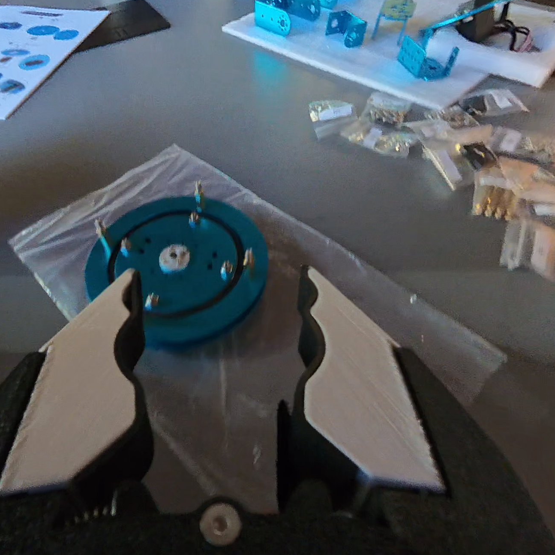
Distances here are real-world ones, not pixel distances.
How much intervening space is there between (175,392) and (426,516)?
6.41 inches

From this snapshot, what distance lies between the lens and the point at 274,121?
365 millimetres

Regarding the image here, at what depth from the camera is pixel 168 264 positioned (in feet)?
0.704

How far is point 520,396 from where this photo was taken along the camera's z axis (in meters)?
0.211

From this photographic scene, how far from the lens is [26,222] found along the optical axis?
0.266m

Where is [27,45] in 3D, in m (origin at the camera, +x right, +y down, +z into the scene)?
(-0.348, -0.317, 0.452)

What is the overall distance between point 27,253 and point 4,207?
0.067m

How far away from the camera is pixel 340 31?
0.476 meters

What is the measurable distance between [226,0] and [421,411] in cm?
66.6

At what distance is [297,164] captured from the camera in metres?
0.326

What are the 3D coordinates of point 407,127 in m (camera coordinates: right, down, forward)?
(0.110, -0.131, 0.343)

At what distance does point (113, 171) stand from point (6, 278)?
136mm

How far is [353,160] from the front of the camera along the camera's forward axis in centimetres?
33.2

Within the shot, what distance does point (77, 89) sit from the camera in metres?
0.393

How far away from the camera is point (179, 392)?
0.193 meters

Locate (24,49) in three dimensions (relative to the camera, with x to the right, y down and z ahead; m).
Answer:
(-0.347, -0.307, 0.444)
